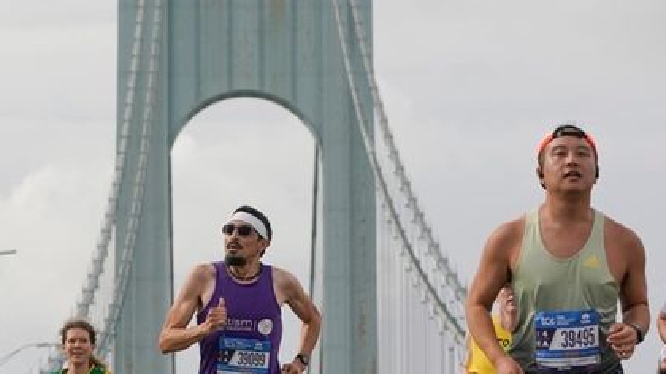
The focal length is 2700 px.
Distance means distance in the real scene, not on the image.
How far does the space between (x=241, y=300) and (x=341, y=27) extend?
5502cm

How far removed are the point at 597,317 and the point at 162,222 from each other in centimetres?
5672

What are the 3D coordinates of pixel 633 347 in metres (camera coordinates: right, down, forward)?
(1.07, 0.57, 9.66)

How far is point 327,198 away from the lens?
217ft

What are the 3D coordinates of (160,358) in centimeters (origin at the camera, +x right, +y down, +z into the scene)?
(-407, 407, 6376)

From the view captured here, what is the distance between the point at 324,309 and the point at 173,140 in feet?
20.2

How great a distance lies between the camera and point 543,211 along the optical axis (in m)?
10.1

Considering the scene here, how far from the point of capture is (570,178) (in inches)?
388

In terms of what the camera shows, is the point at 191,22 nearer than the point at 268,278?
No

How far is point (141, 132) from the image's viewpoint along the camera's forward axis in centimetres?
6777

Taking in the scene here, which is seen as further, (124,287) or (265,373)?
(124,287)

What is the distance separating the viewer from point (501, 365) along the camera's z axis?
9.72m

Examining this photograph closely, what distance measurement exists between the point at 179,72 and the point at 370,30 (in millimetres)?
4990

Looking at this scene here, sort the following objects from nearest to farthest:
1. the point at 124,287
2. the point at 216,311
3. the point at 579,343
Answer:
the point at 579,343 → the point at 216,311 → the point at 124,287

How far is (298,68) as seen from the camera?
68208 millimetres

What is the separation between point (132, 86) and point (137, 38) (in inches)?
48.1

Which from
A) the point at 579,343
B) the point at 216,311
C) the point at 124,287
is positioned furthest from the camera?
the point at 124,287

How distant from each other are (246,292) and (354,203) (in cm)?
5271

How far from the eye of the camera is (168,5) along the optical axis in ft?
226

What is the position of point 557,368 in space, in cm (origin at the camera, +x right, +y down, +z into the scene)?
(81, 66, 983)

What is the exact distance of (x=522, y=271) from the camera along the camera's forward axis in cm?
995

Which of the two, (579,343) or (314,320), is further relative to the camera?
(314,320)

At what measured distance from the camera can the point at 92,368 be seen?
52.9ft
